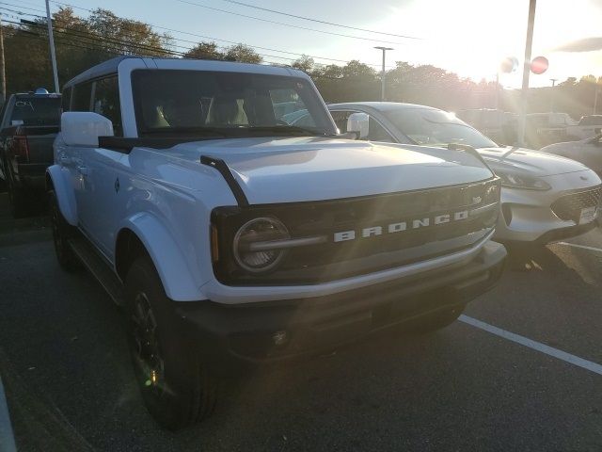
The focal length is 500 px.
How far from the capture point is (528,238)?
4.75 metres

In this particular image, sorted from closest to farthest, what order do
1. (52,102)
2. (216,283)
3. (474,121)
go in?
(216,283)
(52,102)
(474,121)

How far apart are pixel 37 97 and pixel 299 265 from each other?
28.5 feet

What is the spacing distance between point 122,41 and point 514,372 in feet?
189

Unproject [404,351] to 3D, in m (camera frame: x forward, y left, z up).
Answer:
(3.38, -0.71, -0.86)

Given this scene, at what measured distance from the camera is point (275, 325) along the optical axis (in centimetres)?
201

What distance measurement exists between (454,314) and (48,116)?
27.2 ft

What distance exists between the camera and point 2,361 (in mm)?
3303

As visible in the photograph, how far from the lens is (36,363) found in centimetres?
326

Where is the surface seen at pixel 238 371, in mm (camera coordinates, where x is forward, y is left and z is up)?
(2082, 263, -611)

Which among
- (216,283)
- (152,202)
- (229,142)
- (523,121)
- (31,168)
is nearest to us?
(216,283)

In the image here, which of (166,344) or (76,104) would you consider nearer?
(166,344)

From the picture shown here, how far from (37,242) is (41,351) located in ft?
11.2

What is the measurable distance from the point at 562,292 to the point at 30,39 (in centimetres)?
5699

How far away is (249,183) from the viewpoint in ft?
6.84

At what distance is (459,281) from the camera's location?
2615 millimetres

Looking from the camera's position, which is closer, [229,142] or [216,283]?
[216,283]

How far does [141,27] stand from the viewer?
56781mm

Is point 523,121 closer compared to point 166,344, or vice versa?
point 166,344

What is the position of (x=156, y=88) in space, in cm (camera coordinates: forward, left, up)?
(341, 99, 95)

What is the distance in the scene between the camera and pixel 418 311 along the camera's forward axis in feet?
8.10

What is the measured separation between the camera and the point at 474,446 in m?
2.41

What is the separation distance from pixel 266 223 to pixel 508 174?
3699 mm
